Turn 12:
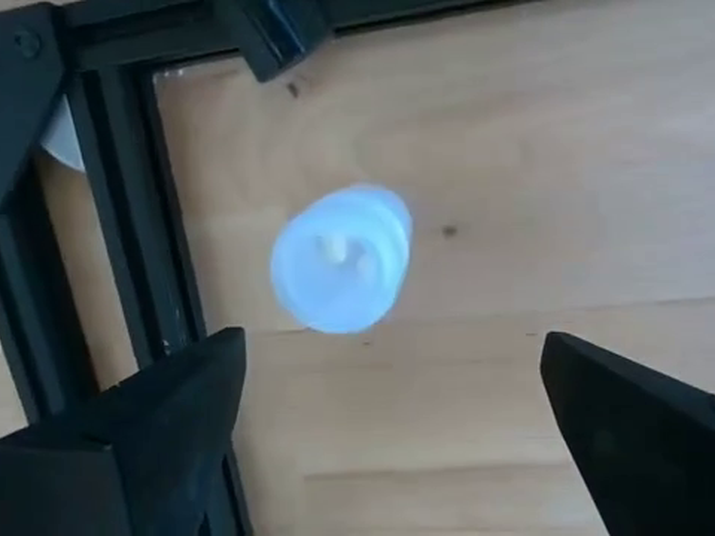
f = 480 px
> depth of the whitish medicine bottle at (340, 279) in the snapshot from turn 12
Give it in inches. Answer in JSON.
{"estimate_in": 4.6}
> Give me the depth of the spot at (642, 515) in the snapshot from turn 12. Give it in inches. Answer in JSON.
{"estimate_in": 3.0}
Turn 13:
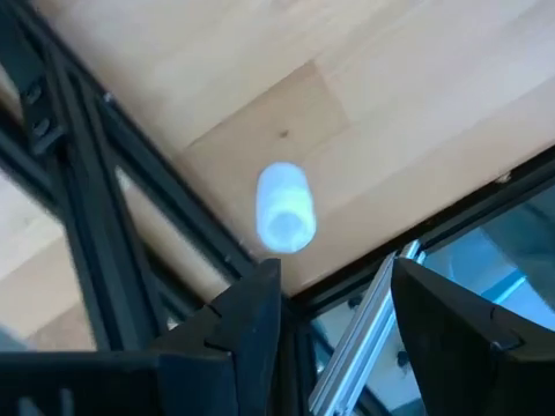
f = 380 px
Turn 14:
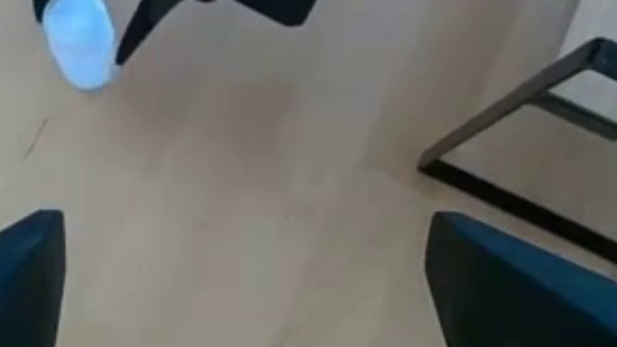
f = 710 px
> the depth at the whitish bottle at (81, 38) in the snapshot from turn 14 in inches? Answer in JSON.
{"estimate_in": 13.1}
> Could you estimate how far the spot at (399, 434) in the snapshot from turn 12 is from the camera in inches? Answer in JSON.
{"estimate_in": 7.5}
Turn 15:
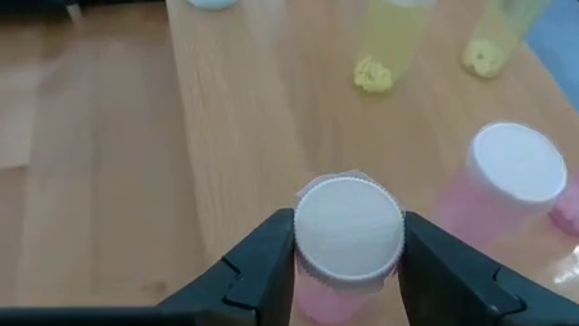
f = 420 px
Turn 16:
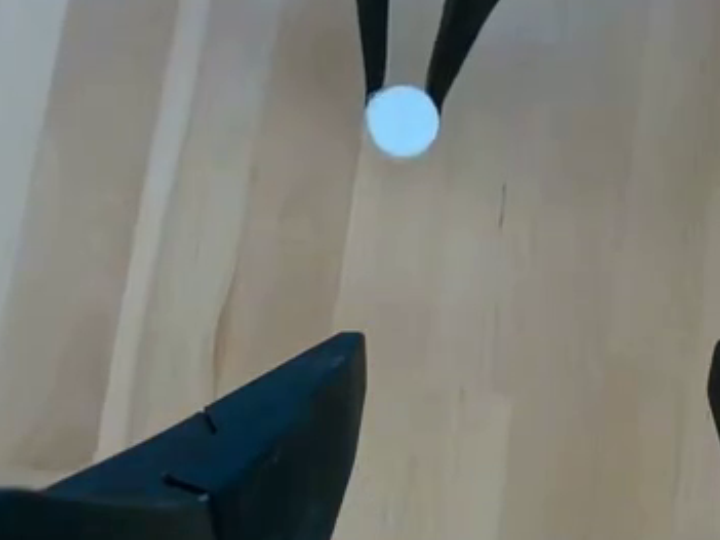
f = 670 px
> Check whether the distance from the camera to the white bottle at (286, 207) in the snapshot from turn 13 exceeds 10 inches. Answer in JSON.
{"estimate": false}
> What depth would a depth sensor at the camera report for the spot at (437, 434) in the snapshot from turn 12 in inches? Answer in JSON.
{"estimate_in": 7.4}
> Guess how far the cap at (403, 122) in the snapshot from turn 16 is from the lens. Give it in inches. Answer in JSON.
{"estimate_in": 9.9}
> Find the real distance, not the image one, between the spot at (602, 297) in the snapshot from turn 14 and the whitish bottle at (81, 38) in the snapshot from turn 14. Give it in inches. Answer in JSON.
{"estimate_in": 11.7}
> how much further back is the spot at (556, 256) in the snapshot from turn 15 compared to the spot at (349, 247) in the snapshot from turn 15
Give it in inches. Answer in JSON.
{"estimate_in": 2.7}
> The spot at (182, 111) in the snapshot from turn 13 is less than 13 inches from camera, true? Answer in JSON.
{"estimate": true}
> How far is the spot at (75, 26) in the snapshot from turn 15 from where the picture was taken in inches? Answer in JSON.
{"estimate_in": 16.7}
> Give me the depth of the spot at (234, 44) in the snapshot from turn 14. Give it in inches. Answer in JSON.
{"estimate_in": 15.8}
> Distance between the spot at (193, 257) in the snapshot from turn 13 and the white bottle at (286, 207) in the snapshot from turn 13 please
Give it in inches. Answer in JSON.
{"estimate_in": 4.3}
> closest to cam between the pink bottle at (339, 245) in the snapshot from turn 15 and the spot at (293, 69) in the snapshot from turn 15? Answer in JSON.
{"estimate": "pink bottle at (339, 245) in the snapshot from turn 15"}
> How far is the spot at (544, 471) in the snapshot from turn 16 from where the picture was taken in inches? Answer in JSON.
{"estimate_in": 12.9}
